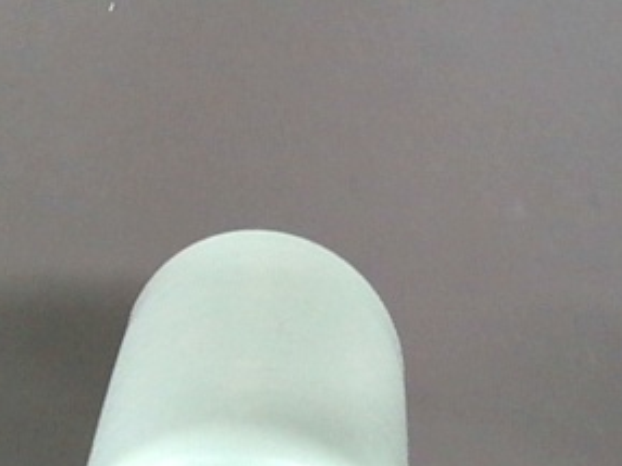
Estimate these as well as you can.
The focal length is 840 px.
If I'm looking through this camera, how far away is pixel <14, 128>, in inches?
15.8

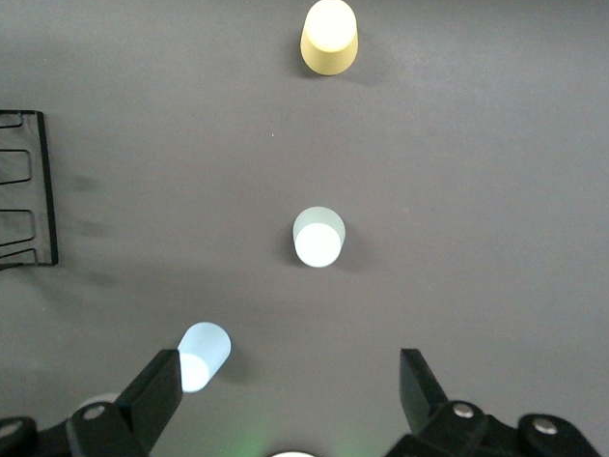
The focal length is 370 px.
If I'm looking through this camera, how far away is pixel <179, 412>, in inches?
24.1

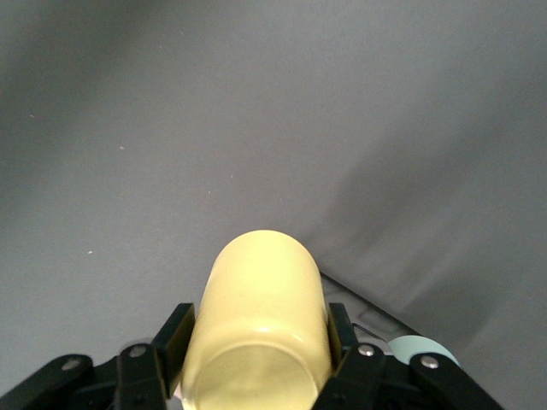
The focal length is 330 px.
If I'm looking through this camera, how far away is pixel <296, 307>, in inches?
5.4

